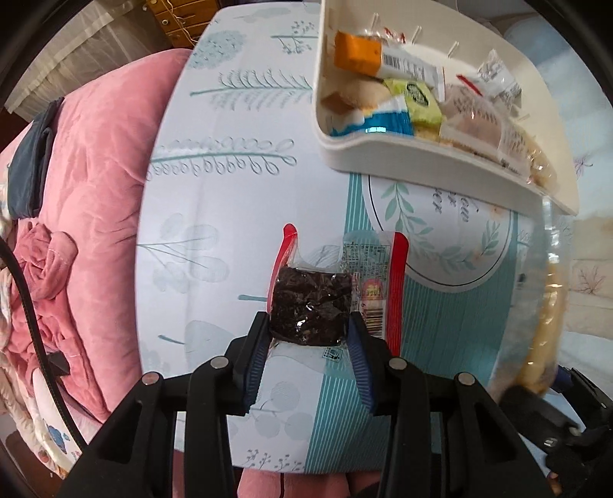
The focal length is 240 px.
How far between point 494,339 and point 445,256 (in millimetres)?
141

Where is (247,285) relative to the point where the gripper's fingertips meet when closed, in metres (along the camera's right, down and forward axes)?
(-0.051, -0.012, 0.074)

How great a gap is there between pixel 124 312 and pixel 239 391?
1.458ft

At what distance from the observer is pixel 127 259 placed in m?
0.361

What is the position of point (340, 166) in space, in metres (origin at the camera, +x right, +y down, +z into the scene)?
(0.030, -0.078, 0.189)

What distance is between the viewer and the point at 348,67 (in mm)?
165

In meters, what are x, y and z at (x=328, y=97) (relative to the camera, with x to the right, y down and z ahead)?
(0.023, -0.158, 0.191)

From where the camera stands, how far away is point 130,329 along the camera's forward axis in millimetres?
366

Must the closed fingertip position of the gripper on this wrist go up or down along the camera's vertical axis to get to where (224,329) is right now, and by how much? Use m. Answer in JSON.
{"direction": "down", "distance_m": 0.030}

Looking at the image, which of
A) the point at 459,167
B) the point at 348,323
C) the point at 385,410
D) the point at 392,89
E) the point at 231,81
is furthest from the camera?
the point at 231,81

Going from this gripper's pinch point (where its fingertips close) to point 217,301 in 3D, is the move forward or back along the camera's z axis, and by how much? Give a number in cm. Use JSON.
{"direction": "forward", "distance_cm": 7.4}

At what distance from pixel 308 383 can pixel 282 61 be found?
0.348 meters

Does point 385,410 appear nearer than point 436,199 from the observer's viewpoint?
Yes

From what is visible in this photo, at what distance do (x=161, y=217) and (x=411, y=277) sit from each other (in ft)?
0.823

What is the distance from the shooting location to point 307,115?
20.1 centimetres

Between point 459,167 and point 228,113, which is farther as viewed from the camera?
point 228,113

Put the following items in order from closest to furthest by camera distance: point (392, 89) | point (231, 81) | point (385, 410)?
point (385, 410) → point (392, 89) → point (231, 81)

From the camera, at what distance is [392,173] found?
18.2cm

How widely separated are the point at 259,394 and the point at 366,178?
0.234 m

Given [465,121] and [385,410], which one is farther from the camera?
[465,121]

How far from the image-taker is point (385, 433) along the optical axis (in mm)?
210

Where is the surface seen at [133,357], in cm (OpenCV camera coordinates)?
(-36.1, 20.6, 36.7)

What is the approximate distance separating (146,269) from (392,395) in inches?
9.39

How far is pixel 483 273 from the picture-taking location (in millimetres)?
208

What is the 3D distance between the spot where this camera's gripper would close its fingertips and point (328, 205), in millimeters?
112

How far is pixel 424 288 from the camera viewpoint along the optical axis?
207mm

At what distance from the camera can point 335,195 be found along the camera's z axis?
0.204 m
